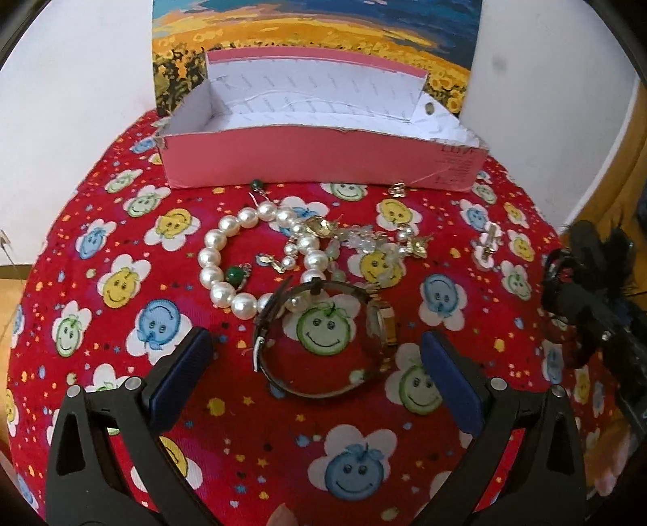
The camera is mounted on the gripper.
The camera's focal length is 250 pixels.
Judging by eye, point (x=414, y=243) is 16.2 cm from the camera.
When point (x=337, y=229) and the wristwatch at (x=324, y=340) are compared by distance to the camera, the closer is the wristwatch at (x=324, y=340).
Looking at point (x=512, y=220) and the pink box at (x=324, y=158), the camera sits closer to the pink box at (x=324, y=158).
The z-distance from the camera to point (x=454, y=370) is 7.3 cm.
Judging by eye, point (x=406, y=378) is 10.8 cm from the camera.
Point (x=373, y=198) lies at roughly 19.0 cm from the camera.
Looking through the camera, point (x=452, y=218) is about 18.9 cm away.
